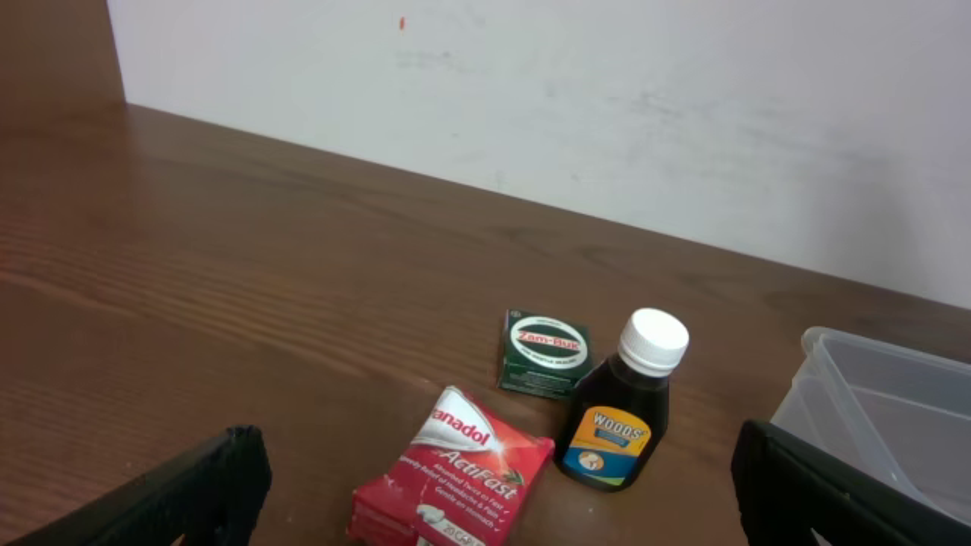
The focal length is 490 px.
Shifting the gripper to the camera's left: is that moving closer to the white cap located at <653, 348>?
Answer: no
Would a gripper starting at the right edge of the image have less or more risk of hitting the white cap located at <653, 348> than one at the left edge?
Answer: more
